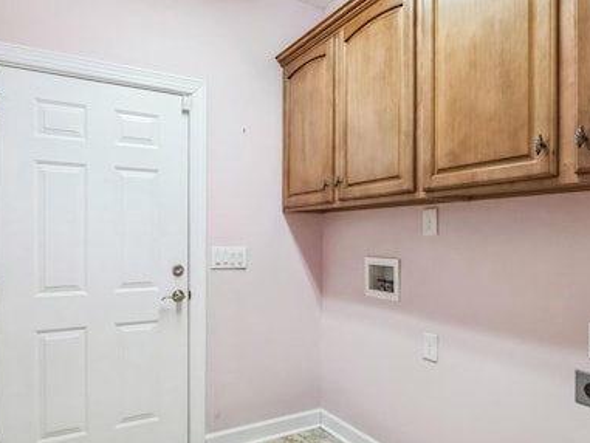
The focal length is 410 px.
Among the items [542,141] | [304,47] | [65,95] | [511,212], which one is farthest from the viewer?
[304,47]

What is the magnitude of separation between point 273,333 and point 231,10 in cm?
190

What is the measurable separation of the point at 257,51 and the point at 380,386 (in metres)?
2.02

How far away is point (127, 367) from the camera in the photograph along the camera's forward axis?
6.58 ft

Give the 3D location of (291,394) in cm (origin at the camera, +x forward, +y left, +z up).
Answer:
(250, 3, -108)

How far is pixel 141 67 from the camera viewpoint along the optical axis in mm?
2105

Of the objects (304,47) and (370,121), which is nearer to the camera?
(370,121)

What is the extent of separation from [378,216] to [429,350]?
0.73 m

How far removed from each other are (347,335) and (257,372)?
58 centimetres

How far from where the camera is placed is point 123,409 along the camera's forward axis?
198cm

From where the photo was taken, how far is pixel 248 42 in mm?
2445

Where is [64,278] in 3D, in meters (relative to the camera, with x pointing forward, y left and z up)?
(1.88, 1.10, -0.27)

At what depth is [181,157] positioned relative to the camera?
7.18ft

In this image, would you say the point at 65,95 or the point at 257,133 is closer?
the point at 65,95

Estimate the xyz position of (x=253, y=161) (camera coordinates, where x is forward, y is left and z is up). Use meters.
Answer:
(2.43, 0.25, 0.34)

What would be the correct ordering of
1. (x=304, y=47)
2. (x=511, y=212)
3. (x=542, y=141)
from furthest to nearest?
1. (x=304, y=47)
2. (x=511, y=212)
3. (x=542, y=141)

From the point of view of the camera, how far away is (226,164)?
2.34m

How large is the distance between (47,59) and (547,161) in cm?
205

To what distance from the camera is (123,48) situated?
2073mm

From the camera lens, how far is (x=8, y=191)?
178 cm

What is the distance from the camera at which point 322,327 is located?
8.58 feet

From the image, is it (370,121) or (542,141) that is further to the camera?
(370,121)

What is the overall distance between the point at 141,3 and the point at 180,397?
81.2 inches
